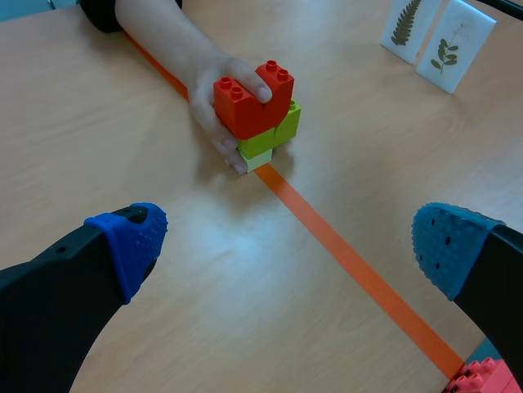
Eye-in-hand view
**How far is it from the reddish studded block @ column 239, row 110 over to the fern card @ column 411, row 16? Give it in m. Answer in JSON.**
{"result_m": 0.315}

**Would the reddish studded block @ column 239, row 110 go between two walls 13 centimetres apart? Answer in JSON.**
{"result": true}

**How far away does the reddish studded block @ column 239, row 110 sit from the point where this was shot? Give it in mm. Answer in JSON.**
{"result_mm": 257}

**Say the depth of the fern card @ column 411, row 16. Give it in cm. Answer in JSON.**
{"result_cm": 41.7}

